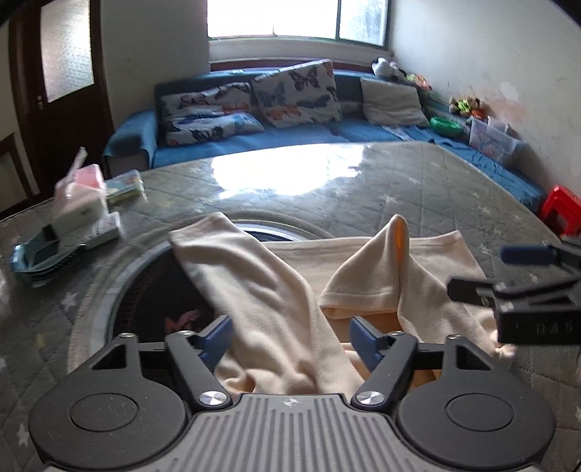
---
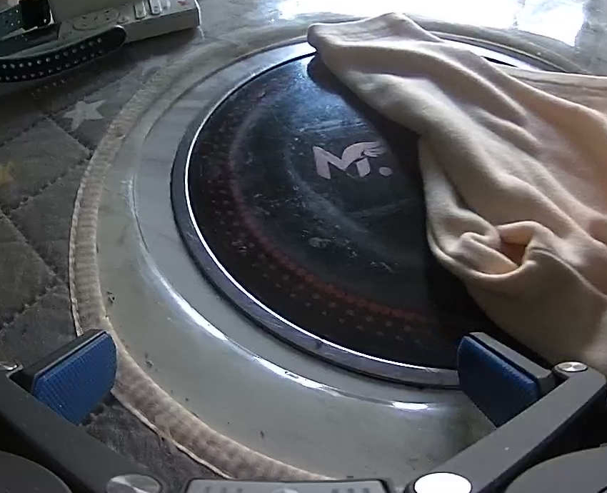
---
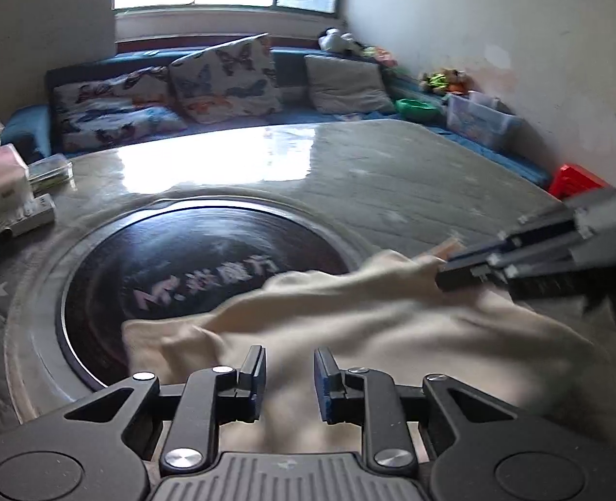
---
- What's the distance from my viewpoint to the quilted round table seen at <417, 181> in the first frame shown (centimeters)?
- 43.6 centimeters
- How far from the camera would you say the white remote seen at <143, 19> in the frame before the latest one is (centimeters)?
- 31.6 centimeters
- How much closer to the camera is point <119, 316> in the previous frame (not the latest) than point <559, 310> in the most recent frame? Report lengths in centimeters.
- 10.6 centimeters
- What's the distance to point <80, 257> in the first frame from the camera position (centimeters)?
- 26.6 centimeters
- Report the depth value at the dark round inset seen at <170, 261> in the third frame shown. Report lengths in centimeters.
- 28.1 centimeters
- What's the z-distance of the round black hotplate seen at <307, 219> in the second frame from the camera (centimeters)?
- 21.7 centimeters
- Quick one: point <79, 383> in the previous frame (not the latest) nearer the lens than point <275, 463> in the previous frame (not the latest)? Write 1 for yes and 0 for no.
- 1
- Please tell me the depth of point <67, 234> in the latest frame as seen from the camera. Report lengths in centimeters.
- 29.1 centimeters
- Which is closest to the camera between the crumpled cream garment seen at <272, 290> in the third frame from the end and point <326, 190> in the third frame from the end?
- the crumpled cream garment seen at <272, 290> in the third frame from the end
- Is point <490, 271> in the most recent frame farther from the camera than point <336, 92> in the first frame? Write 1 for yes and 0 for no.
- 0
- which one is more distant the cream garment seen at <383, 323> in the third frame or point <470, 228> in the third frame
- point <470, 228> in the third frame
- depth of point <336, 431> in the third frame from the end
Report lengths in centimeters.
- 4.8 centimeters
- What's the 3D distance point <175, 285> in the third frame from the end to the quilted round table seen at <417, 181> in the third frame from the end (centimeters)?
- 42.1 centimeters
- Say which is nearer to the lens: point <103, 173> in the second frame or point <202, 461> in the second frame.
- point <202, 461> in the second frame
